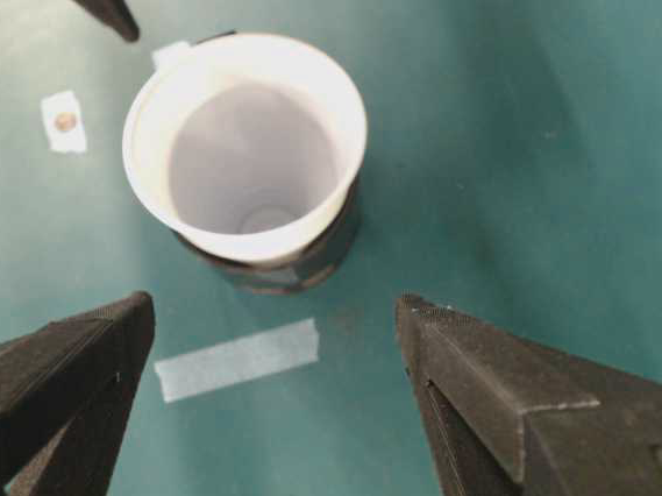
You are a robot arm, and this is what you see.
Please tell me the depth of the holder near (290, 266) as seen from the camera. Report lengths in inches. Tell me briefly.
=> Looking through the camera, the holder near (290, 266) is about 10.4 in away.
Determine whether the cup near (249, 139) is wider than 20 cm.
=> no
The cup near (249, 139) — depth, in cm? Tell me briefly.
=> From the viewpoint of this photo, the cup near (249, 139) is 28.9 cm away.
